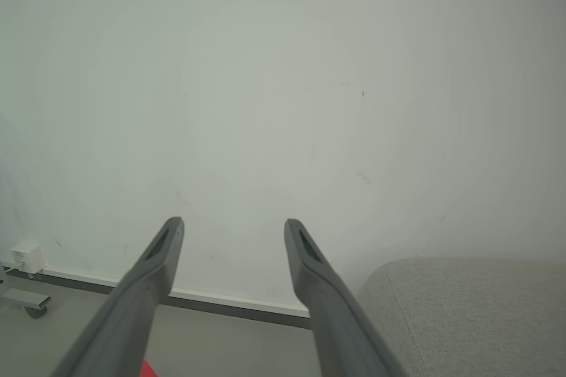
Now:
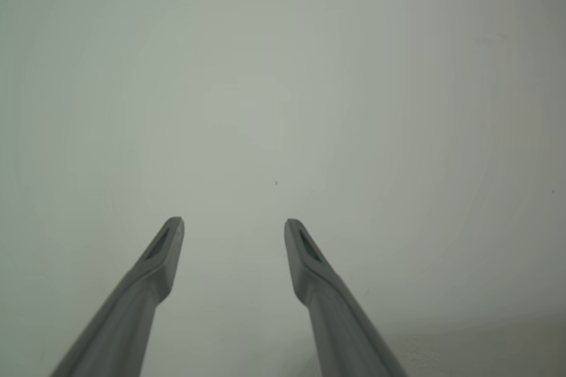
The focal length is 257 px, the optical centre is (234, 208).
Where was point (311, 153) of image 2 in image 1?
[406, 57]
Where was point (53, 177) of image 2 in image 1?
[129, 86]
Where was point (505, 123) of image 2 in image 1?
out of view
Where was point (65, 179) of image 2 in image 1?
[140, 88]
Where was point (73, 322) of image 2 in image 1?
[150, 225]
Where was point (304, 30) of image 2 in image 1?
out of view
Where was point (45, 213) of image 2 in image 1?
[123, 123]
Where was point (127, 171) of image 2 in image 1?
[200, 79]
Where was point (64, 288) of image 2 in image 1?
[142, 194]
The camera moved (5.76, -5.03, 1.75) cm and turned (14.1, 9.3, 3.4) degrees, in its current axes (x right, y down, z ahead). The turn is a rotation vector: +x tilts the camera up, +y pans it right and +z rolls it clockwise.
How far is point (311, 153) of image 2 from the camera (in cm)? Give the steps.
Match in image 1: (406, 57)
Lens distortion: too large to triangulate
Depth by eye ≈ 51.0 cm
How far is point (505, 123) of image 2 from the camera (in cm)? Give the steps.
Match in image 1: out of view, so can't triangulate
Depth by eye ≈ 46.1 cm
